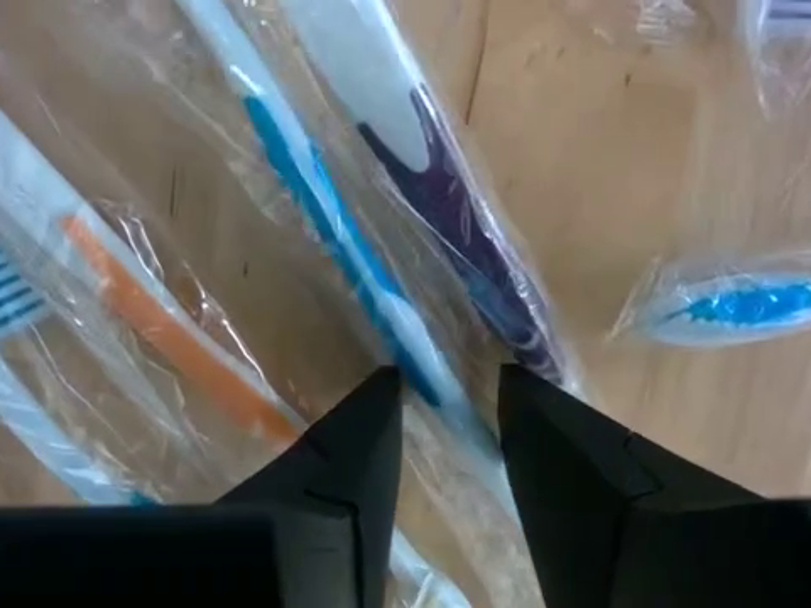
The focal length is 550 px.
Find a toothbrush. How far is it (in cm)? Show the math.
Position in the image: (737, 309)
Edge pixels: (791, 273), (799, 328)
Span in the image = √((799 - 791)² + (328 - 273)²) = 56 px
True span ≈ 1.0 cm
Distance = focal length × true span / span in the image = 550 × 1.0 / 56 = 9.8 cm
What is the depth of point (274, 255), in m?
0.104
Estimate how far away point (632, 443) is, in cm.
7.1
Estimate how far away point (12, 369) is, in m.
0.100
